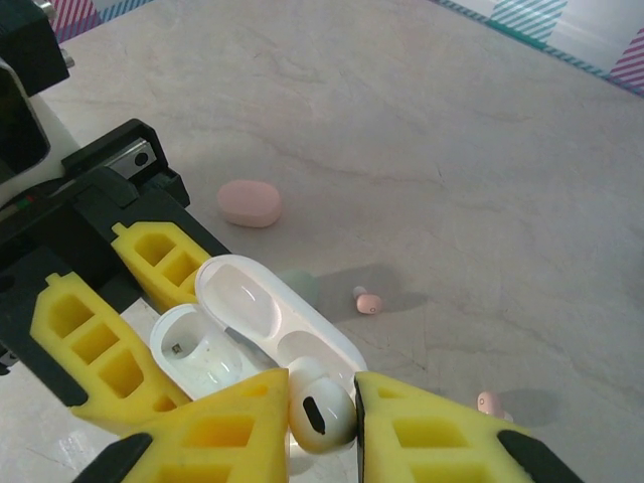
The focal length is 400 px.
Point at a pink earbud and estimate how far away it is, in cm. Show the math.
Pixel: (367, 302)
Edge pixels: (354, 295), (380, 310)
Apparent size = sqrt((380 - 354)^2 + (310 - 295)^2) = 30 px
Actual size: about 2.5 cm
Distance = focal length * actual size / apparent size = 400 * 2.5 / 30 = 33.3 cm
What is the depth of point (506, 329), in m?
0.320
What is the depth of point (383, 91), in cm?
47.4
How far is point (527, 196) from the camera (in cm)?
38.8
